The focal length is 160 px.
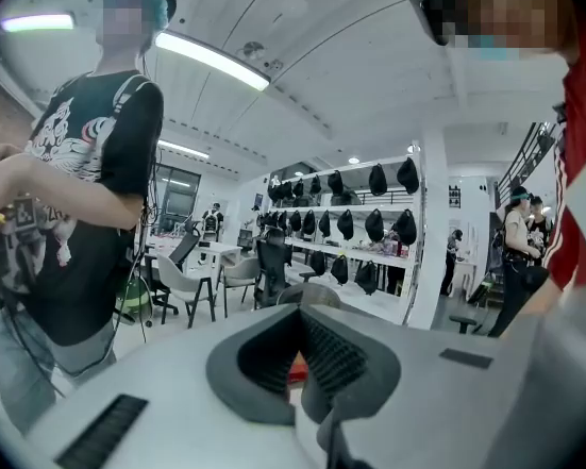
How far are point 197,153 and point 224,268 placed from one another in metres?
2.834

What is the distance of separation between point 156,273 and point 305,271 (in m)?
1.581

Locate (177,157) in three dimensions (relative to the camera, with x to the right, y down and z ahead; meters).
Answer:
(-3.330, -2.156, 3.725)

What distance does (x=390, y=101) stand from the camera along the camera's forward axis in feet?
4.730

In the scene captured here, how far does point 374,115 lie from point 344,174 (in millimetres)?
1176

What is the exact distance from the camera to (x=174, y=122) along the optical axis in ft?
7.573

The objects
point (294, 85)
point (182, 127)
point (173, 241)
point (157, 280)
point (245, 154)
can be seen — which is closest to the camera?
point (157, 280)

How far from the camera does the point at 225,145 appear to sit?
10.074 ft

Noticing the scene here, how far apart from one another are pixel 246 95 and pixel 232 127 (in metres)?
0.934

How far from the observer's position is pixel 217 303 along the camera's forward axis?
2.030 m

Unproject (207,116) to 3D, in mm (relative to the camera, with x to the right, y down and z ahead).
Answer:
(-1500, -2048, 2207)

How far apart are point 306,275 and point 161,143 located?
375.9 centimetres

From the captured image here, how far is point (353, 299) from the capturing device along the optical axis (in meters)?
1.363

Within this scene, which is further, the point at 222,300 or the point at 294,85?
the point at 222,300

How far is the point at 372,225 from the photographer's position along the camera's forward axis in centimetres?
116.6

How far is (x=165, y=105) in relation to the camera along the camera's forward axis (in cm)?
181.4

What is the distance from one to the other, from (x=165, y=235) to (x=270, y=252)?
4282 millimetres

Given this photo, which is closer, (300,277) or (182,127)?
(300,277)

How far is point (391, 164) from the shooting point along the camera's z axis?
1.178 meters

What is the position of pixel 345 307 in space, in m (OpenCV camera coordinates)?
(0.442, 0.631, 1.276)

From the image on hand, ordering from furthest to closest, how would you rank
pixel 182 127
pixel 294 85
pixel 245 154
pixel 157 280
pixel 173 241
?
1. pixel 173 241
2. pixel 245 154
3. pixel 182 127
4. pixel 294 85
5. pixel 157 280

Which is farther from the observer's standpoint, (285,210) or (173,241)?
(173,241)

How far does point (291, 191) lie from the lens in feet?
6.878
